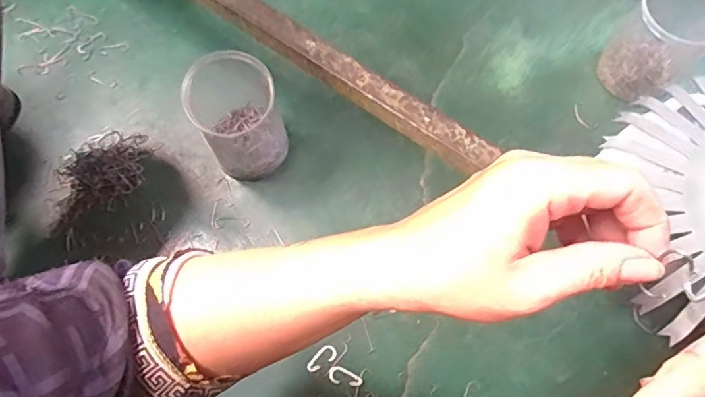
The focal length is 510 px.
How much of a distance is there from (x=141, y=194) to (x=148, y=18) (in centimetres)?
28.8

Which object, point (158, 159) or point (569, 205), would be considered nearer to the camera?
point (569, 205)

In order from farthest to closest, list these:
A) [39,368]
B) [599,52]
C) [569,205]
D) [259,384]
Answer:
[599,52], [259,384], [39,368], [569,205]

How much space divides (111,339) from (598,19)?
767 mm

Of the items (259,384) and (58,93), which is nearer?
(259,384)

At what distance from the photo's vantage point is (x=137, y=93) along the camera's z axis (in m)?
0.72

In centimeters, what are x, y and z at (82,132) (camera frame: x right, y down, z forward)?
(-36.7, -8.9, 69.5)

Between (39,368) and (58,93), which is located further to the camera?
(58,93)

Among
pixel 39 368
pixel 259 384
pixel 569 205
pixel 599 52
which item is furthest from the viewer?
pixel 599 52

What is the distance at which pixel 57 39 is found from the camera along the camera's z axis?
2.465 ft

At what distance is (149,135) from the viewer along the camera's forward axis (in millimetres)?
687

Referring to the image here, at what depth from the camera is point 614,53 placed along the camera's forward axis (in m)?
0.71

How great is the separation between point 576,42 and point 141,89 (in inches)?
24.72

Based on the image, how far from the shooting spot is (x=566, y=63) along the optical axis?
72.6 centimetres

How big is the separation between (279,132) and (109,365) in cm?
43.0

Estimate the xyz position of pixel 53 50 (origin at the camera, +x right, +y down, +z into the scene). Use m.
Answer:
(-0.437, -0.216, 0.747)

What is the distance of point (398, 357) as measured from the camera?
582mm

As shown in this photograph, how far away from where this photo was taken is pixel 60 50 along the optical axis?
74.3cm

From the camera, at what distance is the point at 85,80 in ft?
2.37

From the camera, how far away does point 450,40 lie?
2.418 ft

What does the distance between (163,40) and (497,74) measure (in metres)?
0.49

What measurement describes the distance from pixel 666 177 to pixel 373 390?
380 mm

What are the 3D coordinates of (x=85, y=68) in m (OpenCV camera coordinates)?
(-0.386, -0.188, 0.738)
